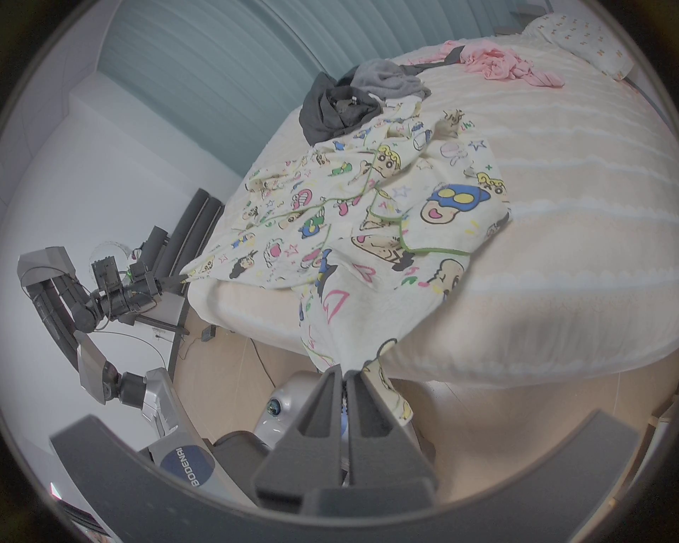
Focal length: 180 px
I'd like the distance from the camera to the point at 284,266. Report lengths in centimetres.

25.8 centimeters

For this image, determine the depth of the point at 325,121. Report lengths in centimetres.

37.0 centimeters

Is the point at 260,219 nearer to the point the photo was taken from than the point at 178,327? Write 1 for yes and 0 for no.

1

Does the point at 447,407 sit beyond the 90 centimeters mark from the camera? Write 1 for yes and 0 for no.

0

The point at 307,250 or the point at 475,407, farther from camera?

the point at 475,407

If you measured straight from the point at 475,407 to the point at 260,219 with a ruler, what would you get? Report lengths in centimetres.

71.9 centimeters

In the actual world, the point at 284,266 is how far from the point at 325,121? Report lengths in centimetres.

38.0 centimeters

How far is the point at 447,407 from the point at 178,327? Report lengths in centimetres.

242.0 centimeters

